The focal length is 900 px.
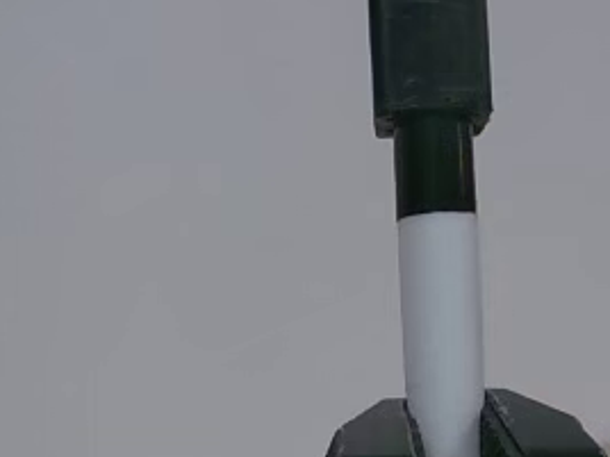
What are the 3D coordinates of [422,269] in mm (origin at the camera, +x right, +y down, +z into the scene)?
(13, 4, 96)

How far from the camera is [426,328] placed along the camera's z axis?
0.093 meters

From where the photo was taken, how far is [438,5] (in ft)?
0.319

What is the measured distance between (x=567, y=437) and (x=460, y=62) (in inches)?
1.64

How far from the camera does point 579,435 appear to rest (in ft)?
0.250

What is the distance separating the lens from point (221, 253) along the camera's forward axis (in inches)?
20.02

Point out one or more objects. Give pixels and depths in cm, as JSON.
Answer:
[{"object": "black-capped marker", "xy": [433, 280], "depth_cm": 9.5}]

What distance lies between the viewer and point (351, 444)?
0.251 feet

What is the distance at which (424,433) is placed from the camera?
8.9 centimetres

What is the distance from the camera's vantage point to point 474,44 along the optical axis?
9.7 cm

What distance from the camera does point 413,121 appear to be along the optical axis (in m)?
0.098

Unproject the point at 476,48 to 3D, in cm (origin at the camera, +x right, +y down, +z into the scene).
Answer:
(1.8, -1.9, 9.7)
